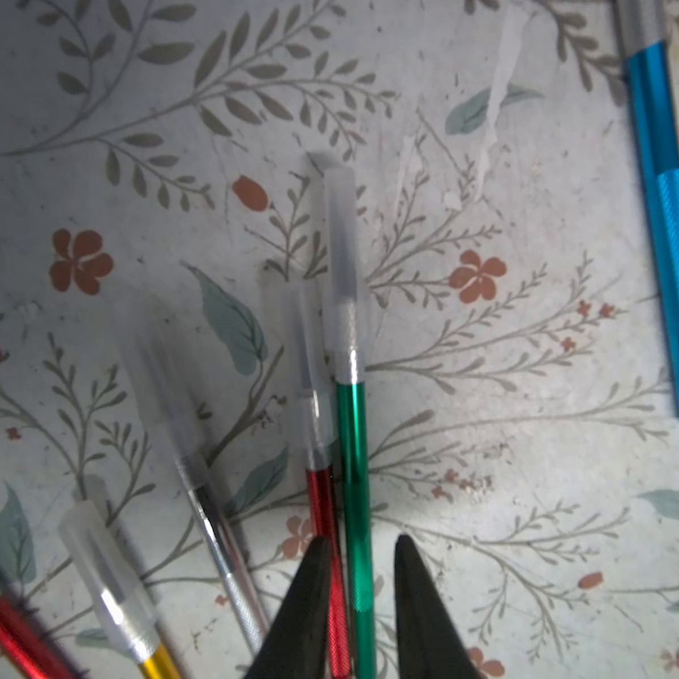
Q: Which way in the onboard image, up or down, gets the tool pointing at the cap @ (126,614)?
A: Down.
Q: Which way, and how far, should the hand shift sideways to be centered on the cap @ (126,614) in millimeters? Roughly is fine.
A: 66 millimeters to the left.
